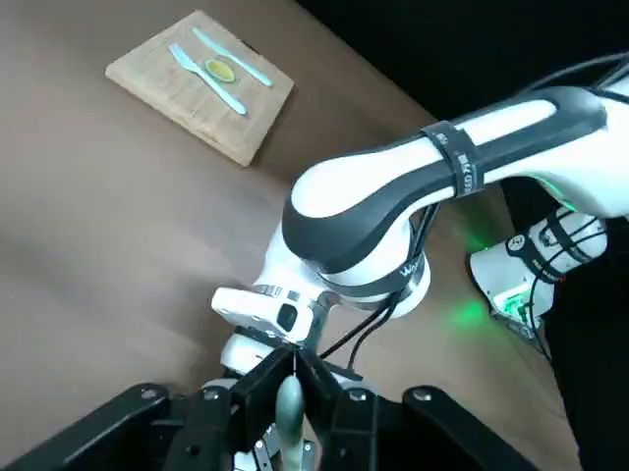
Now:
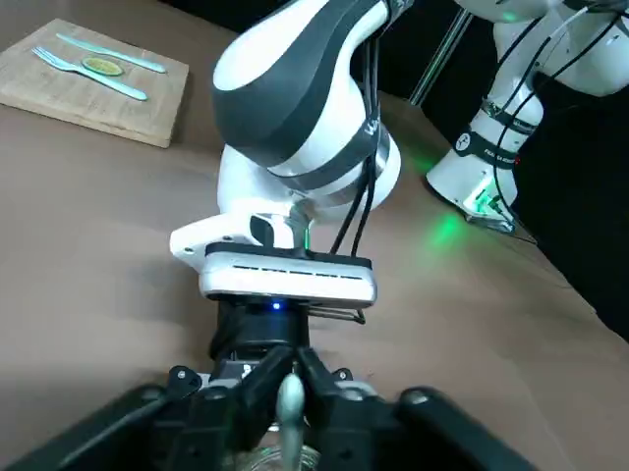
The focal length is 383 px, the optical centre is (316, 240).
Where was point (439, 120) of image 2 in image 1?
[511, 196]
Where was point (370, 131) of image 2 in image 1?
[404, 273]
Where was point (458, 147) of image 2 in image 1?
[510, 245]
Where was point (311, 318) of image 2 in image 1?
hidden
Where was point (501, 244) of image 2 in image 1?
[514, 350]
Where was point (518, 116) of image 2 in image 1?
[579, 245]
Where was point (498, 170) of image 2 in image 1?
[539, 282]
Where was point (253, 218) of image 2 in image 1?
[283, 306]
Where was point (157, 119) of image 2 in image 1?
[247, 136]
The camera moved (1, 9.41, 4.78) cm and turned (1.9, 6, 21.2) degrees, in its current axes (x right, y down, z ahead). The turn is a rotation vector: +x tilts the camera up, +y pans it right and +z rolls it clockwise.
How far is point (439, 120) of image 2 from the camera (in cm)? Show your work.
Match in image 1: (511, 196)
Lens distortion: small
With the camera's turn undone = (511, 196) rotated by (-1.9, -6, -21.2) degrees = (438, 153)
Parallax in y = 153 - 120 = 33 px
Pixels from centre = 153 - 240 = -87 px
Depth = (focal length * move down - pixels from centre * move ahead) / parallax = (383 * 9.41 - (-87) * 4.78) / 33 = (3604.03 - (-415.86)) / 33 = 4019.89 / 33 = 121.8 cm
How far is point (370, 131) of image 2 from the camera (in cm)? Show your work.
Match in image 1: (404, 273)
Lens distortion: small
With the camera's turn undone = (404, 273) rotated by (-1.9, -6, -21.2) degrees = (372, 259)
Parallax in y = 259 - 131 = 128 px
Pixels from centre = 259 - 240 = 19 px
Depth = (focal length * move down - pixels from centre * move ahead) / parallax = (383 * 9.41 - 19 * 4.78) / 128 = (3604.03 - 90.82) / 128 = 3513.21 / 128 = 27.4 cm
